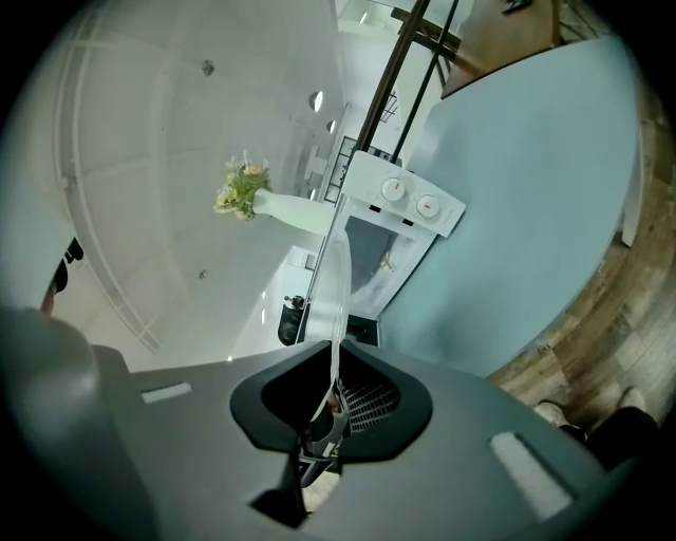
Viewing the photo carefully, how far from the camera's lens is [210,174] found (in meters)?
2.233

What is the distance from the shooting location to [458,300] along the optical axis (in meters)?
0.239

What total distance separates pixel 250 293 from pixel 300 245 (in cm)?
292.6

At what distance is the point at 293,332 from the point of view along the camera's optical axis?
1.059m

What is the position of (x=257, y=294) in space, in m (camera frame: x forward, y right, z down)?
(3.634, -1.995, 0.682)

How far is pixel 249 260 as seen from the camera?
12.667ft

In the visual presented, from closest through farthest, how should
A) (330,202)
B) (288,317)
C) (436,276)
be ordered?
(436,276)
(288,317)
(330,202)

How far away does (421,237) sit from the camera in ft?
1.093

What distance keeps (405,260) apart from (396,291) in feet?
0.333

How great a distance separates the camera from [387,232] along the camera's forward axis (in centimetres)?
35.4

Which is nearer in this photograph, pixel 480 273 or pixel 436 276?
pixel 480 273

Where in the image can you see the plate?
(335,284)

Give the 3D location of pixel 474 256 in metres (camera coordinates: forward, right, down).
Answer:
(0.229, 0.238, -0.018)

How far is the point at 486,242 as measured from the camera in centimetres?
21.0

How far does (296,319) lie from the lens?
1.054m

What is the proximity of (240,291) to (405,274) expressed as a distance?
3.838 m

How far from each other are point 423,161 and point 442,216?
40.2 centimetres

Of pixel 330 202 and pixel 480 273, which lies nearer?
pixel 480 273
